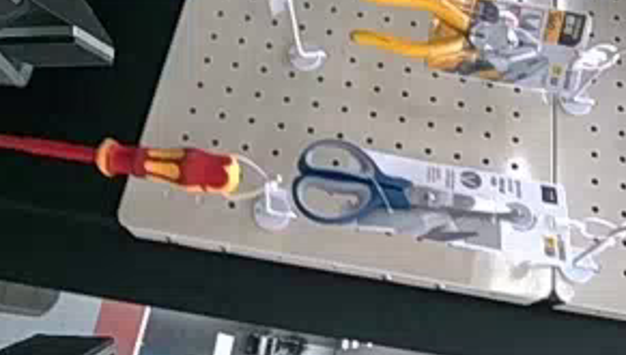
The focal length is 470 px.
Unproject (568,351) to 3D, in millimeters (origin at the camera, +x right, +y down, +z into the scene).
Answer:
(241, 164, 424)

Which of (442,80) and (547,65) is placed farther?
(442,80)

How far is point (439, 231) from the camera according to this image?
0.333 metres

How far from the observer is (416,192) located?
35.0 centimetres

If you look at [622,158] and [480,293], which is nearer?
[480,293]

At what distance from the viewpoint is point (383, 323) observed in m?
0.429

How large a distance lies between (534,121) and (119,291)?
437 mm

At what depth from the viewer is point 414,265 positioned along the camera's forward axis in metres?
0.415

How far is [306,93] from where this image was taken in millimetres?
470

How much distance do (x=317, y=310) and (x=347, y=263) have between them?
0.057m

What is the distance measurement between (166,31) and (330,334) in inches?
14.31

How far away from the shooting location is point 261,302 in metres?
0.431

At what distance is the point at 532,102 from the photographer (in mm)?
478

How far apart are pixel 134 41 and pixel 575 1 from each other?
1.611 feet

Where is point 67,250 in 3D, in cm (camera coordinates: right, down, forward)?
(-23.1, 6.9, 44.0)

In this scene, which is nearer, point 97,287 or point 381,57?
point 97,287

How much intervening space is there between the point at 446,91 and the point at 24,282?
44.5cm

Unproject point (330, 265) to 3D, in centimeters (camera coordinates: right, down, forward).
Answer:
(1.6, 8.0, 42.0)

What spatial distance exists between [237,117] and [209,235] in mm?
119

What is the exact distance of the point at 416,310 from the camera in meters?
0.434

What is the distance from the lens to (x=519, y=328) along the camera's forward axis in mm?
431
